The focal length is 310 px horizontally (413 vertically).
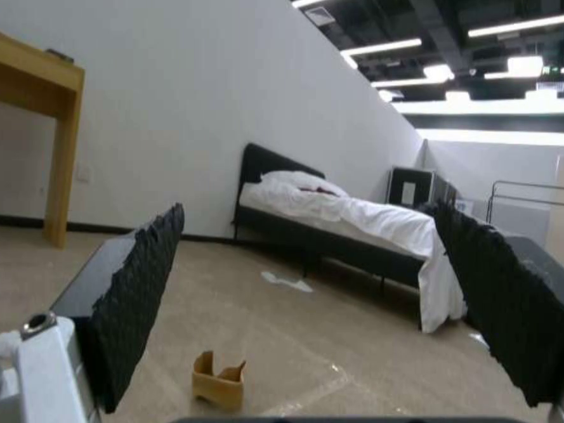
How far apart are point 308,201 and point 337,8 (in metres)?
4.893

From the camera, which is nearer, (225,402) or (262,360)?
(225,402)

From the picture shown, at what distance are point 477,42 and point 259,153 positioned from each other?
542.1cm

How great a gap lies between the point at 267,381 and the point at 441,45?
679.4cm

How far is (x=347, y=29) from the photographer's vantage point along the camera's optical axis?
6.962 m

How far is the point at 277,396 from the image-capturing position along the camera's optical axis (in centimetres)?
90.9

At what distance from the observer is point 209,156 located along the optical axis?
2900 mm

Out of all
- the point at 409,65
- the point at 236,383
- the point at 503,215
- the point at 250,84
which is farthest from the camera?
the point at 409,65

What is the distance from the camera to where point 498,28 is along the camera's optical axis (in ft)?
17.878

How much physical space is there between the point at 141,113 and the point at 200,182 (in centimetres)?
67.3

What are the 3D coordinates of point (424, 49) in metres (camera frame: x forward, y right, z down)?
(6.693, 3.111, -2.663)

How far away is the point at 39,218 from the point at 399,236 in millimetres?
2362

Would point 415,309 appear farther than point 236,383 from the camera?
Yes

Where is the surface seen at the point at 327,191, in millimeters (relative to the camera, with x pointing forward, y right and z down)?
(3132, 469, -156)

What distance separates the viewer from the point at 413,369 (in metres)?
1.296

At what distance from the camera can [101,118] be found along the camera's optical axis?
7.334ft

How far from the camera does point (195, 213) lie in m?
2.831

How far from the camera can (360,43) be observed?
7.024 meters

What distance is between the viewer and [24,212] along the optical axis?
197.8 centimetres

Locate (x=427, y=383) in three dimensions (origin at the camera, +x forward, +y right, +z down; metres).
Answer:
(1.213, 0.585, 0.516)

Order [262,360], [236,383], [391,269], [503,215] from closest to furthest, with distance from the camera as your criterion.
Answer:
[236,383] → [262,360] → [391,269] → [503,215]

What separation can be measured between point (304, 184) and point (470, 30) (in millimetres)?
4965

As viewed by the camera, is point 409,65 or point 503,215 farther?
point 409,65
